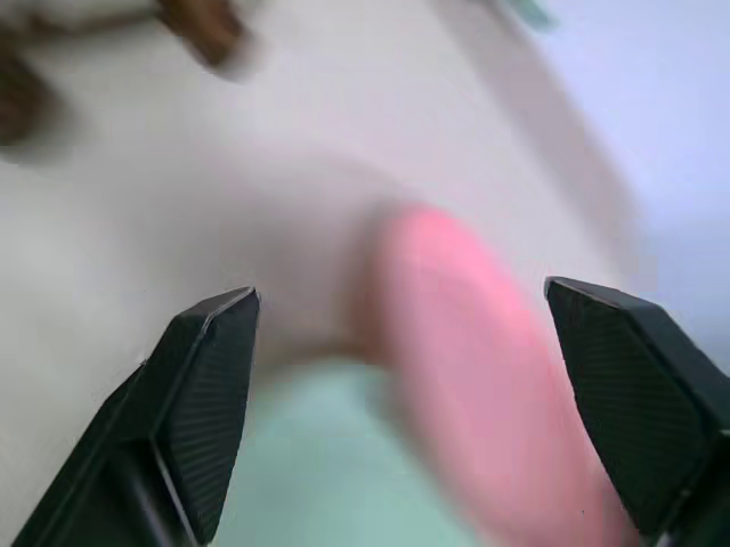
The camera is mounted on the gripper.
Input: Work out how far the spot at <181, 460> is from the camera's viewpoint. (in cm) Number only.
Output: 6.2
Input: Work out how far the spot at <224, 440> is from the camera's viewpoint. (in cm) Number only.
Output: 7.6
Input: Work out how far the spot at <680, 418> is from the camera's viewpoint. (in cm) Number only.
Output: 6.1
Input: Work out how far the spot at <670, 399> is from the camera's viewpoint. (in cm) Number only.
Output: 6.3
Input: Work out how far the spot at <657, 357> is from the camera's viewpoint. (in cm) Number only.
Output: 6.6
